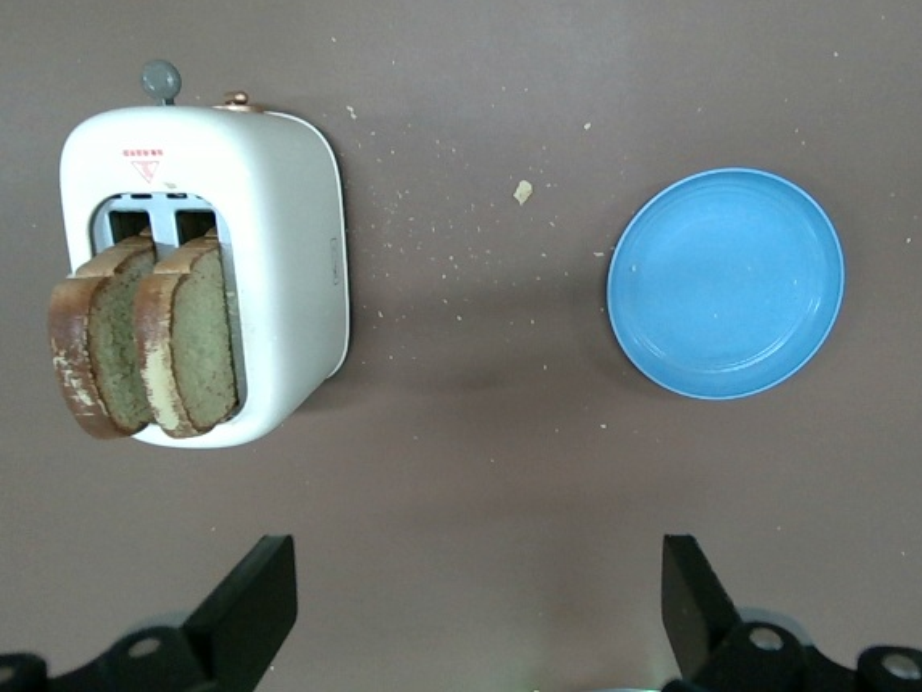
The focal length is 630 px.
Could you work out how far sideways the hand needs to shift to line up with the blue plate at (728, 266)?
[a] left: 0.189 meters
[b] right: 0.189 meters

b

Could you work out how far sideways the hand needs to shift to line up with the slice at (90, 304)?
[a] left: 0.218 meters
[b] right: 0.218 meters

a

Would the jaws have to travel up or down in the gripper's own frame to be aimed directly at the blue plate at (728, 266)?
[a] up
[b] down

a

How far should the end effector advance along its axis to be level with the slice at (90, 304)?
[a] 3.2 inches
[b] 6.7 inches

b

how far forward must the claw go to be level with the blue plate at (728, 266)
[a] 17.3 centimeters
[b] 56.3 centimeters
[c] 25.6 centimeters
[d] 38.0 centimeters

d

